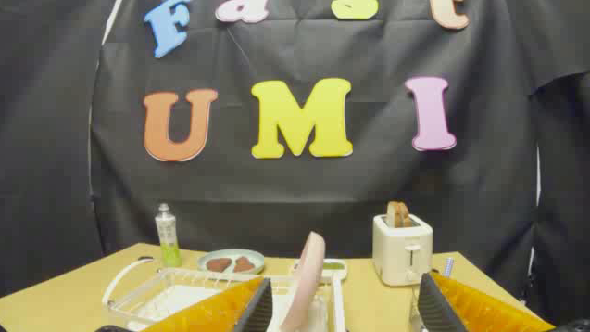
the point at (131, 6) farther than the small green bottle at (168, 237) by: 29.7 centimeters.
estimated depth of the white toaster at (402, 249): 64.1 centimeters.
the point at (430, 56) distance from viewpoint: 97.5 centimeters.
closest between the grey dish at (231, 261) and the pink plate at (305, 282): The pink plate.
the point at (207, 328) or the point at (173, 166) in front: The point at (207, 328).
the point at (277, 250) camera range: 101.3 centimeters.
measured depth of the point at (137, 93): 107.7 centimeters.
